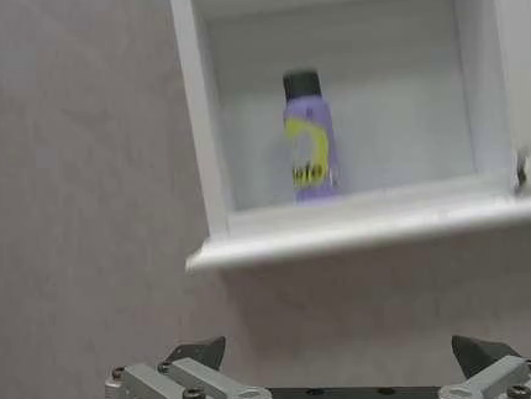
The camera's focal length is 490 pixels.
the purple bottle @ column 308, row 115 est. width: 41 millimetres
